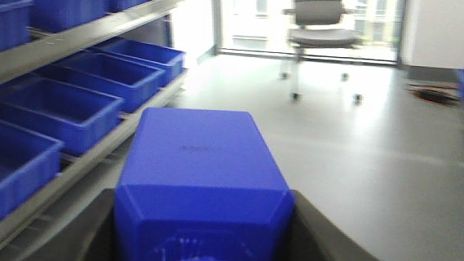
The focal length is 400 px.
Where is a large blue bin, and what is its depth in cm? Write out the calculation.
Location: (204, 196)
Opposite edges: (115, 217), (289, 217)
Apparent size = 289 - 115 = 174 px
Real size: about 4.5 cm
Distance from the camera = focal length * real size / apparent size = 400 * 4.5 / 174 = 10.3 cm
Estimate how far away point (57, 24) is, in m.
1.603
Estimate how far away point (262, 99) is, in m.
3.008
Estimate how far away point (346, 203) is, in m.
1.797
